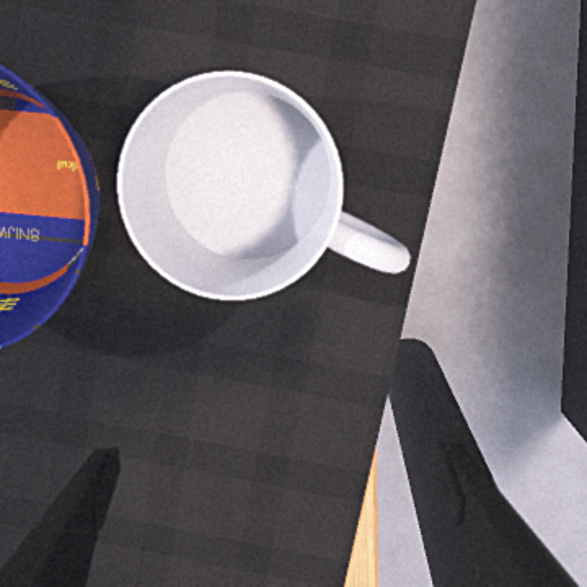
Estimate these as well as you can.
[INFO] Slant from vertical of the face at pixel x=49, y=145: 90°
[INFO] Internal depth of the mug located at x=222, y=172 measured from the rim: 5.5 centimetres
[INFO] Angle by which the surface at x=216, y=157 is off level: 0°
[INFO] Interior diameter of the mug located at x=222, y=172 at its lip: 7.2 centimetres
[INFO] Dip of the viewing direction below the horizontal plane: 76°
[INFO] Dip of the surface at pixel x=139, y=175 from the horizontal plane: 87°
